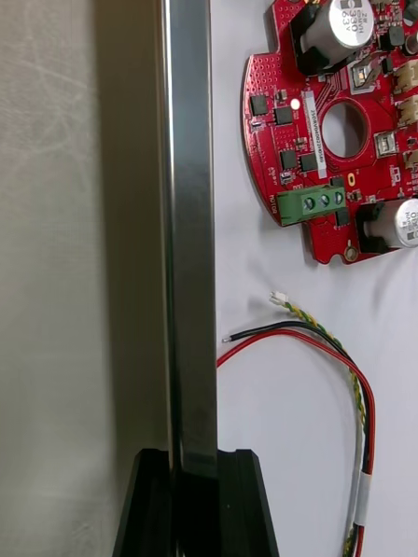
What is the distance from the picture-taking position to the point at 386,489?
17.6 centimetres

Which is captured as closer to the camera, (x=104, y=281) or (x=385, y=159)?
(x=104, y=281)

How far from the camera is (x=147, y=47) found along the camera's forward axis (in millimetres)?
99

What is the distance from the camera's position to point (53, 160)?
0.295 ft

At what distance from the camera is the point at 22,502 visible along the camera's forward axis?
94 millimetres

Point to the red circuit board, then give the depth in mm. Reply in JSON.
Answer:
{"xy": [299, 150], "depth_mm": 128}

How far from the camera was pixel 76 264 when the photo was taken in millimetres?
95

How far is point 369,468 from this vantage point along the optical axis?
16.6 cm

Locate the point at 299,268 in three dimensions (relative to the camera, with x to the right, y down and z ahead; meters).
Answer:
(0.033, -0.004, 0.135)

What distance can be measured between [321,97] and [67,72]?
0.086 m

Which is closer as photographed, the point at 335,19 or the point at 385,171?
the point at 335,19

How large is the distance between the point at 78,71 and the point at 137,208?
37 millimetres

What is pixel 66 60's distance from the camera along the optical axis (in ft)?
0.292

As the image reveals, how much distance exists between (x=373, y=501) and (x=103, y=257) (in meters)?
0.169

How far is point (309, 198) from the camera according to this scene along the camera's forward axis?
128 mm

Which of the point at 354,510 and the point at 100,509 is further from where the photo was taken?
the point at 354,510

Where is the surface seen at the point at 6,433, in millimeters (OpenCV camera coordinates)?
(-51, 39, 90)

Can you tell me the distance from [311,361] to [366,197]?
0.067 m
